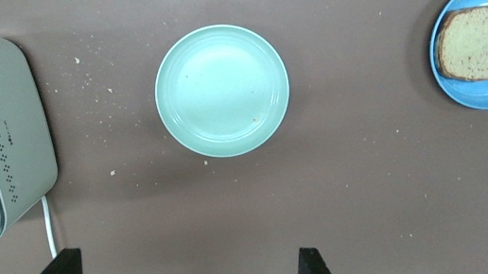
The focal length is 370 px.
From the current fingertip position, the pale mint-green round plate @ (221, 84) is reached by moving 2.0 centimeters to the right, 7.7 centimeters up and 40.5 centimeters forward.
